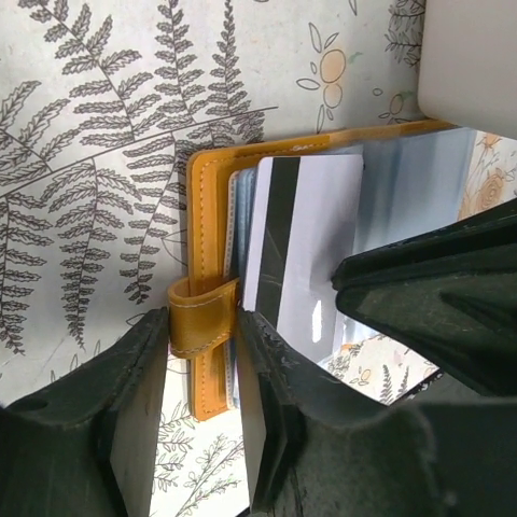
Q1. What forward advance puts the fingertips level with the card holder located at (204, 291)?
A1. Roughly 0.8 cm

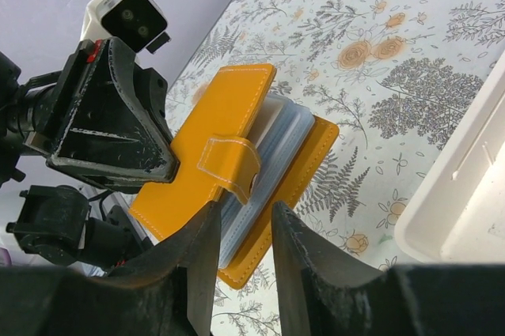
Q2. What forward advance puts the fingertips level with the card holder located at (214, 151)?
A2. Roughly 3.2 cm

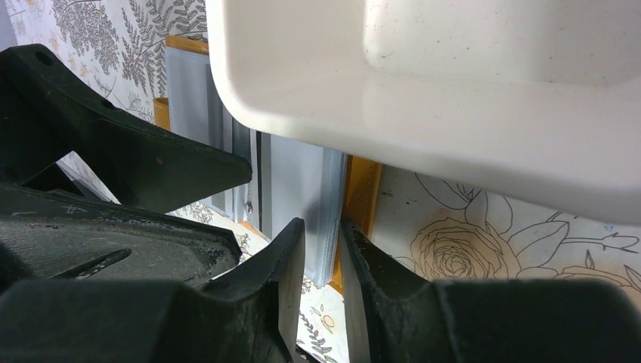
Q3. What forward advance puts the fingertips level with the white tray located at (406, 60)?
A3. Roughly 2.2 cm

